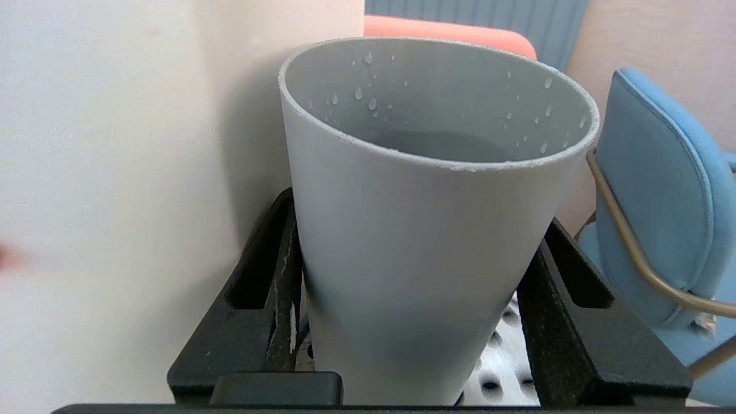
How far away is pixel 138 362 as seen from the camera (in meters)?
0.12

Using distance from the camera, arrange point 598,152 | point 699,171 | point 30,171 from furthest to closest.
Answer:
point 598,152 > point 699,171 > point 30,171

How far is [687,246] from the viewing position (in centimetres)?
52.5

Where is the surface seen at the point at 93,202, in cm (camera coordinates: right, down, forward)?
(-6.3, -0.2, 8.5)

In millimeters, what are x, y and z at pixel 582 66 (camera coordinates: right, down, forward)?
(603, -405, 1050)

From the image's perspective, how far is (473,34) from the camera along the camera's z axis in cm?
97.4

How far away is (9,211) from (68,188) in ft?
0.04

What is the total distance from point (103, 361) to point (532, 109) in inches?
5.80

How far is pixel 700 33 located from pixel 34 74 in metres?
1.31

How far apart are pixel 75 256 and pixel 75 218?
0.01m

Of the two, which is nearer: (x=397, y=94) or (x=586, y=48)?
(x=397, y=94)

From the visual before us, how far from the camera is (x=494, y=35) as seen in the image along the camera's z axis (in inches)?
38.19

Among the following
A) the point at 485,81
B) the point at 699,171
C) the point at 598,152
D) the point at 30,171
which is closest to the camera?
the point at 30,171

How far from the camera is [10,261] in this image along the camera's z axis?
0.277 feet

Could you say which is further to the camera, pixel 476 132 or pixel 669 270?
pixel 669 270

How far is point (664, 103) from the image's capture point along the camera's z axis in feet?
1.94

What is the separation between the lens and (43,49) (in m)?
0.07

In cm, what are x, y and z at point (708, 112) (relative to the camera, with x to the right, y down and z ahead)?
(91.6, -26.4, 100.1)

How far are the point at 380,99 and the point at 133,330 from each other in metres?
0.10

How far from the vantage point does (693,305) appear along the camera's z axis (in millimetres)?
526

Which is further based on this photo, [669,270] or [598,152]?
[598,152]

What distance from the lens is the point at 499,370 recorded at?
159 millimetres
